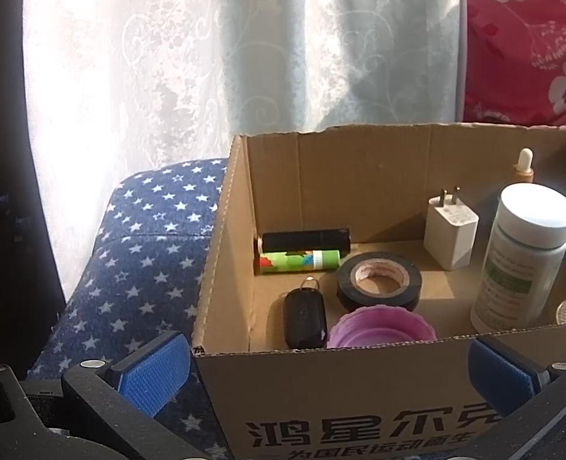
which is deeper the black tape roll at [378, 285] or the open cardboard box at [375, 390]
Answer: The black tape roll
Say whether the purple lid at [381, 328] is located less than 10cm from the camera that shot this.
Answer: No
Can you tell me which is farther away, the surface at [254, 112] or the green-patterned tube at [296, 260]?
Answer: The surface at [254, 112]
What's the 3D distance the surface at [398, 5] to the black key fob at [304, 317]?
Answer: 91.2cm
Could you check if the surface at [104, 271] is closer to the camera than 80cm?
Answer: Yes
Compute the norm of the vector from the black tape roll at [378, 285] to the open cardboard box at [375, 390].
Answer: 16.6cm
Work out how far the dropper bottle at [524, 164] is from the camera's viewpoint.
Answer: 32.4cm
